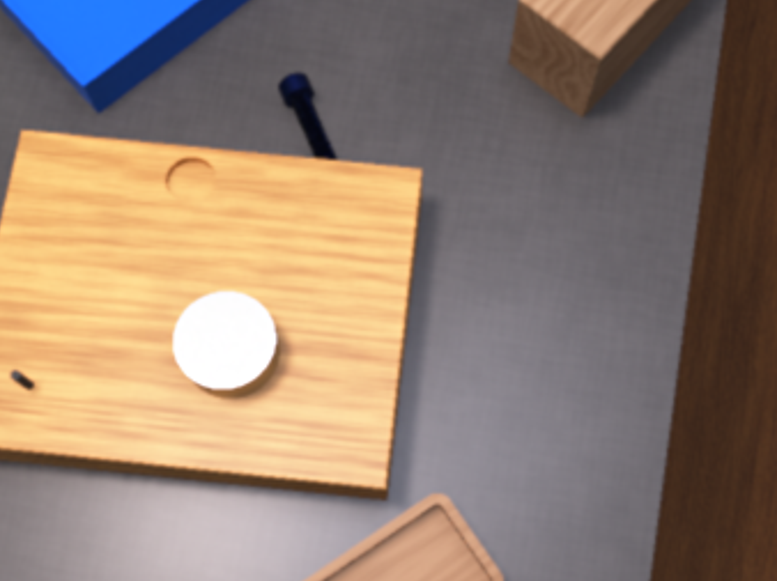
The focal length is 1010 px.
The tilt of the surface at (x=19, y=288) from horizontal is 0 deg.
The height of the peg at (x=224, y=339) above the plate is 1.8 cm.
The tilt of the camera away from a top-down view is 21 deg.
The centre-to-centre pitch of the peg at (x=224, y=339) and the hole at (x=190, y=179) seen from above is 8.2 cm.
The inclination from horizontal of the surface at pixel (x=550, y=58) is 90 deg.
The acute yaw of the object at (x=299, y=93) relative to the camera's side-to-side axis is 68 deg.
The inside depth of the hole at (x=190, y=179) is 0.4 cm.
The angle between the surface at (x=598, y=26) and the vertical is 90 deg.
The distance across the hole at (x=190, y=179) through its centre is 2.2 cm.
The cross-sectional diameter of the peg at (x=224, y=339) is 4.0 cm.
